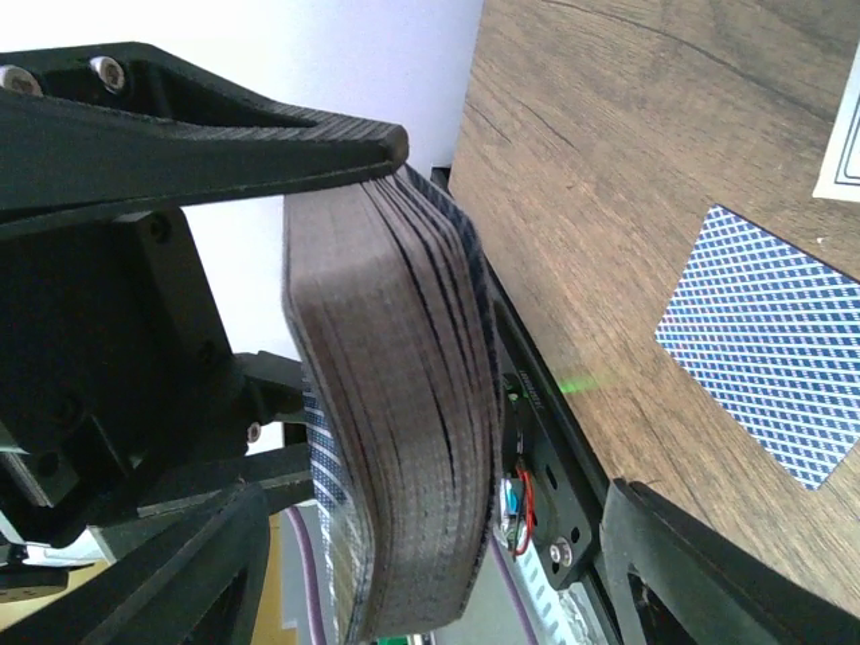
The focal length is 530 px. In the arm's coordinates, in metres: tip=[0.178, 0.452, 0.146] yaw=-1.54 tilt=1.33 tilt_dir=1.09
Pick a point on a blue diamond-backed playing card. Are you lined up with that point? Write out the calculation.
Blue diamond-backed playing card: at (759, 321)
Where the gripper would land if lowered straight down: right of the image
Gap right in the image ≈ -0.050 m
Gap up in the image ≈ 0.040 m
Image right, in the arm's axes = (cos(yaw), sin(yaw)) = (cos(-1.54), sin(-1.54)) = (0.031, -1.000)
Image up, in the arm's axes = (-sin(yaw), cos(yaw)) = (1.000, 0.031)
Move = gap right × image right + gap up × image up = -0.050 × (0.031, -1.000) + 0.040 × (1.000, 0.031) = (0.038, 0.051) m
Target = tip + move = (0.178, 0.452) + (0.038, 0.051) = (0.216, 0.503) m
Distance to move = √(0.038² + 0.051²) = 0.064 m
Lined up (within 0.02 m)? 0.064 ≥ 0.02, so no
